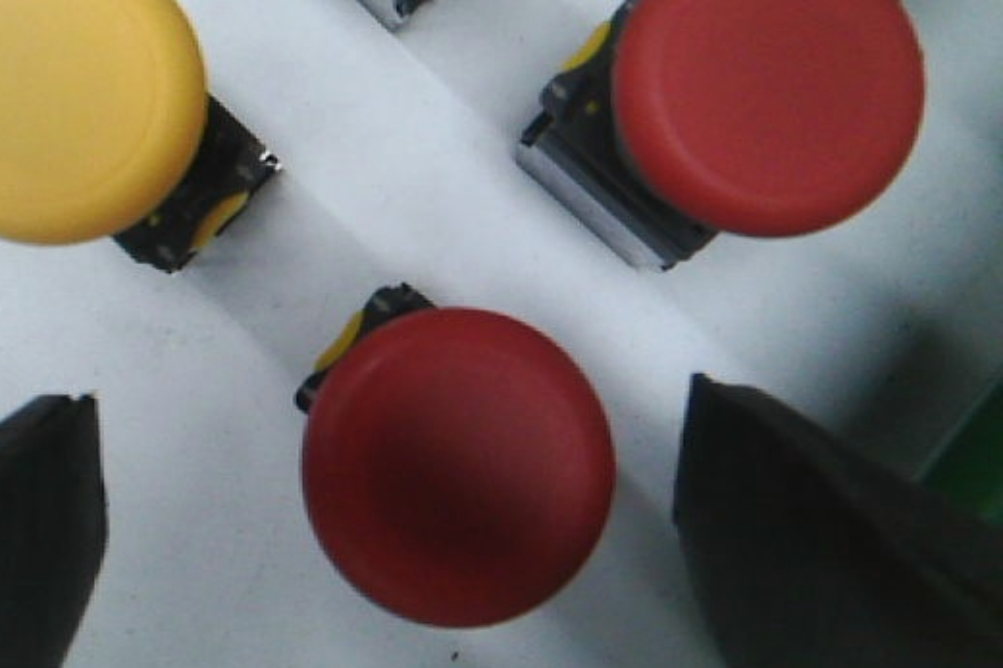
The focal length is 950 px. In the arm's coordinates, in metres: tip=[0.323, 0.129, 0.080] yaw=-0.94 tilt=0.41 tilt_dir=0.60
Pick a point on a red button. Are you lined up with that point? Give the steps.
Red button: pixel (457, 455)
Spot straight below the gripper: (385, 507)
Gap right in the picture ≈ 0.008 m
Gap up in the picture ≈ 0.006 m
Picture right, in the arm's axes = (cos(yaw), sin(yaw)) = (cos(-0.94), sin(-0.94)) = (0.590, -0.808)
Picture up, in the arm's axes = (-sin(yaw), cos(yaw)) = (0.808, 0.590)
Move = gap right · picture right + gap up · picture up = 0.008 · (0.590, -0.808) + 0.006 · (0.808, 0.590) = (0.010, -0.003) m
Target = tip + move = (0.323, 0.129) + (0.010, -0.003) = (0.333, 0.126) m
Distance to move = √(0.010² + (-0.003)²) = 0.010 m
Lined up (within 0.02 m)? 0.010 < 0.02, so yes
